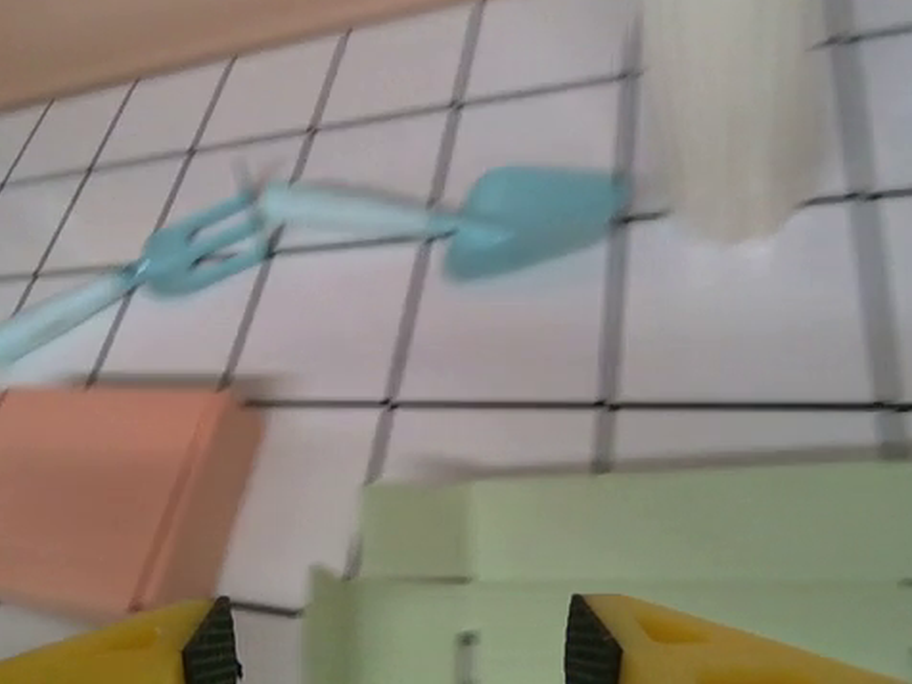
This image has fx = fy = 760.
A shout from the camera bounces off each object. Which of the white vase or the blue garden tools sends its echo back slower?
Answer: The blue garden tools
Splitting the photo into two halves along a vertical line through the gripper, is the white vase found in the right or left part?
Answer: Right
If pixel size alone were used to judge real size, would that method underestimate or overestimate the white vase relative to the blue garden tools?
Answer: Overestimate
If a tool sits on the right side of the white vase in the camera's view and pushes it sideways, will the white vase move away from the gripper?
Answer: No
